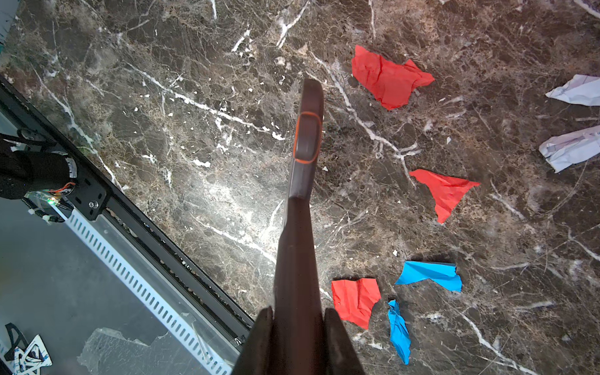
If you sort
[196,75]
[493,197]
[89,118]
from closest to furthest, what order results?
[493,197] < [196,75] < [89,118]

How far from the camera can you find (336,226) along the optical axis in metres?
0.330

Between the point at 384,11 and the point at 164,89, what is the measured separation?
0.352m

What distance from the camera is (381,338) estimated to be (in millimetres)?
325

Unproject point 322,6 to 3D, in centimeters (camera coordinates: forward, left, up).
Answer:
(32.1, -3.2, 23.7)

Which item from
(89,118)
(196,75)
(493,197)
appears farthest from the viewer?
(89,118)

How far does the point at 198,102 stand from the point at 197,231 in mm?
201

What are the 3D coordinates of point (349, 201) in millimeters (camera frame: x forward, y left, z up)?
(325, -72, -20)

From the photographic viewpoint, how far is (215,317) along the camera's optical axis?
378 mm

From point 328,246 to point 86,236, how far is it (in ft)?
1.514

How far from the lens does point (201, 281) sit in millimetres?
381

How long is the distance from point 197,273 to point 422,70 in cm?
44.9

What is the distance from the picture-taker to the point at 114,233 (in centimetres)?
40.3

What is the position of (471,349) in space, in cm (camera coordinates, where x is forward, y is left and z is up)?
(30.3, -23.5, -20.8)

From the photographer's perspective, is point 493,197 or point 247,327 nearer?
point 493,197

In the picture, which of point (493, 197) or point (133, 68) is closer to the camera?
point (493, 197)

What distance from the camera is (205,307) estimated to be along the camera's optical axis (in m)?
0.383

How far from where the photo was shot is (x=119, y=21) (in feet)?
1.256

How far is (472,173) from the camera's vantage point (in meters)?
0.295

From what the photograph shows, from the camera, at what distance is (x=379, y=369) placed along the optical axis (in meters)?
0.327

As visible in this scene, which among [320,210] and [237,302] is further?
[237,302]

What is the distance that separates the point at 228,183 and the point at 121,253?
249 millimetres

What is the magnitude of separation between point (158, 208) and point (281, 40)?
329 millimetres
